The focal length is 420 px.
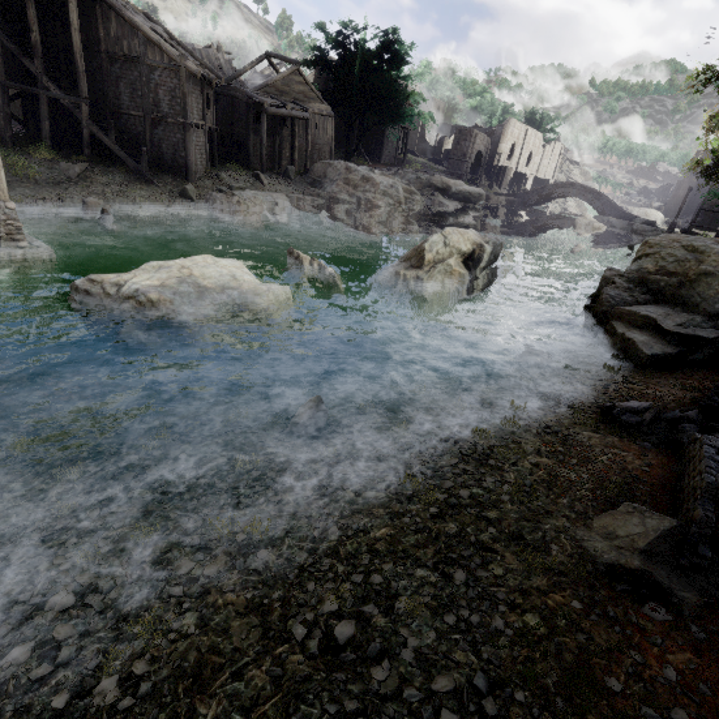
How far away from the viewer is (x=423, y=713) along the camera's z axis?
12.3 feet

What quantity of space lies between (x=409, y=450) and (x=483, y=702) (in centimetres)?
474

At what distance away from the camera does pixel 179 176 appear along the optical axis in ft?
96.0

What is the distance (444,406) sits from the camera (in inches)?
405

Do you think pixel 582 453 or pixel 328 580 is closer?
pixel 328 580

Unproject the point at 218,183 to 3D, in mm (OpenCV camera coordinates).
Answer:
(-9867, -12406, 30568)

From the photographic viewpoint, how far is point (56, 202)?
2258 centimetres

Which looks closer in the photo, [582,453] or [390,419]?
[582,453]

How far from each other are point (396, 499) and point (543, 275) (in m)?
24.2

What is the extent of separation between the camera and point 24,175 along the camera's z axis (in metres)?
23.8

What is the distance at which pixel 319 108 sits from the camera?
3976cm

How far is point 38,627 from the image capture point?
490 centimetres

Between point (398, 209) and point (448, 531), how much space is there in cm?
3615

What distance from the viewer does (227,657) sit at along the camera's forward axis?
14.5 feet

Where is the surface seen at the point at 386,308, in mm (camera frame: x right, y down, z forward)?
(1290, -2295, 19040)

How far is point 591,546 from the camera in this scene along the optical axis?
5.54 metres

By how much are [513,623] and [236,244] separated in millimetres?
22708

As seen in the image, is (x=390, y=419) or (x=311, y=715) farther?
(x=390, y=419)

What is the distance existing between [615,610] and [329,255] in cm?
2325

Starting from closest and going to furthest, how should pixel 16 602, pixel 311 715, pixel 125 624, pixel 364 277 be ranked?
pixel 311 715
pixel 125 624
pixel 16 602
pixel 364 277

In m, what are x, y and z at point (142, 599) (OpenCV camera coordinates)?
(-2.66, 2.96, 5.19)

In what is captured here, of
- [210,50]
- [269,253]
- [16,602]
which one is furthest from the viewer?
[210,50]

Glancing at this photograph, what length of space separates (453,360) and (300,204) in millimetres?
23930
